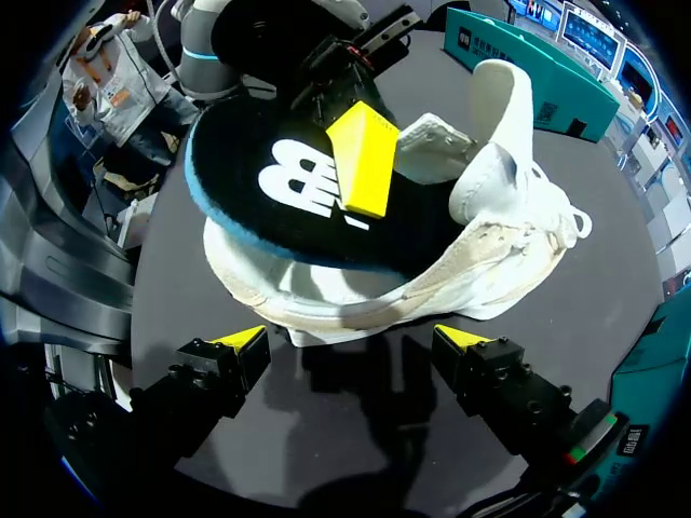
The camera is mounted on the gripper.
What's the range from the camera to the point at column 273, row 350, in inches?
6.8 inches

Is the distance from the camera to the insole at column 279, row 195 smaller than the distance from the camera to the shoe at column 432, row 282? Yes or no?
yes

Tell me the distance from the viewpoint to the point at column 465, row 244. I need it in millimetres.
76 millimetres

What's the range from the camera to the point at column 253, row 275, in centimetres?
8.8 centimetres

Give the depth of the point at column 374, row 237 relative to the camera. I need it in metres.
0.085 metres

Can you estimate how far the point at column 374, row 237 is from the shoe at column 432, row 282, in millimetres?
31 millimetres

